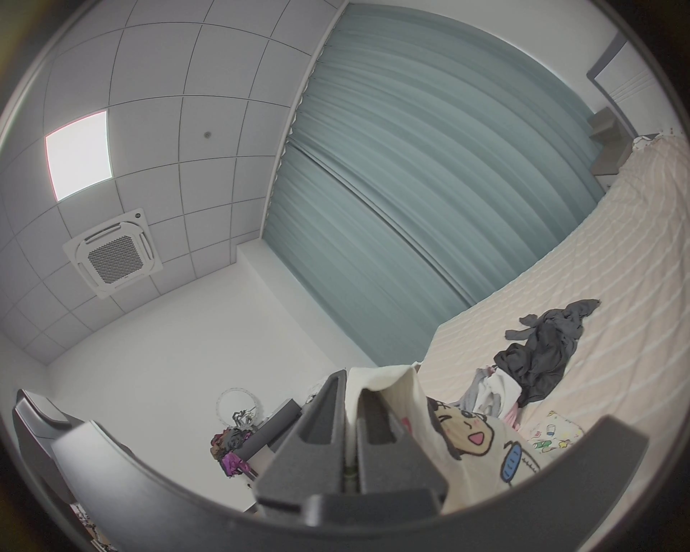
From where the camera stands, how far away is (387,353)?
7.276 feet

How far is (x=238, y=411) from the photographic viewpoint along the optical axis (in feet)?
5.566

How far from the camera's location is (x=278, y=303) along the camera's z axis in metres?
2.452

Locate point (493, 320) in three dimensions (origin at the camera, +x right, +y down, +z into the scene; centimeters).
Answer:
(79.8, 23.9, 81.8)

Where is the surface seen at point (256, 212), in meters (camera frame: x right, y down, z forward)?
(-1.281, -0.930, 2.474)

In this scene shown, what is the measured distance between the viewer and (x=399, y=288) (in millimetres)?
1747

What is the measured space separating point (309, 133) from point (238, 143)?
2.432ft

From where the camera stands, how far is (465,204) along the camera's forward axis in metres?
1.121

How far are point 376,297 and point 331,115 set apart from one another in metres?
1.875

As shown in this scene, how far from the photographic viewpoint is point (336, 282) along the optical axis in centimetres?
225.0

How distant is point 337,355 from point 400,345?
0.823 m

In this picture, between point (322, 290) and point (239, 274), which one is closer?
point (322, 290)

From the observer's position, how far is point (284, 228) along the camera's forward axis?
2487 mm

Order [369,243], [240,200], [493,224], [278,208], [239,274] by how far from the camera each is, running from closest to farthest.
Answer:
[493,224], [369,243], [240,200], [278,208], [239,274]

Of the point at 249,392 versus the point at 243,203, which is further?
the point at 243,203

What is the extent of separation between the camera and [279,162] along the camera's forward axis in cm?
204.7

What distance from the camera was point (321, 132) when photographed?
1550 millimetres

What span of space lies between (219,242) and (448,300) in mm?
2903

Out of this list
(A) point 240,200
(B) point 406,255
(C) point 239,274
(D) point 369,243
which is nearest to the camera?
(B) point 406,255

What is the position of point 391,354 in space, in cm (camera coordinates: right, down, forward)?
(59.0, 97.9, 218.6)

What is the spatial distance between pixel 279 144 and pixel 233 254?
1.816m

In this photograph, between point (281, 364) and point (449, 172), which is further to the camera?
point (281, 364)

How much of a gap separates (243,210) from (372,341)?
245.4 cm
